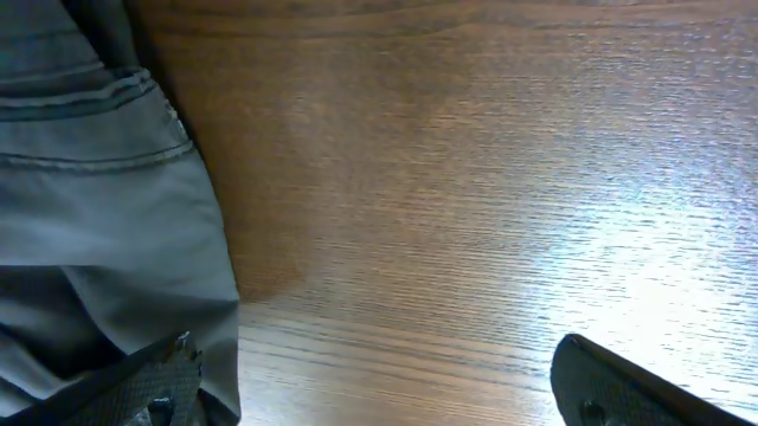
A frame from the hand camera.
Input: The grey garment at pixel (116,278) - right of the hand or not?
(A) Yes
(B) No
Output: (B)
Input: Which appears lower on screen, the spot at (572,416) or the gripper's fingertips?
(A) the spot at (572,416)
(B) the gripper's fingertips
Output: (A)
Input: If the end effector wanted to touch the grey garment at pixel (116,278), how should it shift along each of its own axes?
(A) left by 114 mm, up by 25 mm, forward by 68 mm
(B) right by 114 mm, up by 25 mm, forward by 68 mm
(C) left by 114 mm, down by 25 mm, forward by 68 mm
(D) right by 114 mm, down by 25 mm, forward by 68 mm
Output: (C)
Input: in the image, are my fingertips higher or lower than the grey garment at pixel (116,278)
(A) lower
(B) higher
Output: (A)
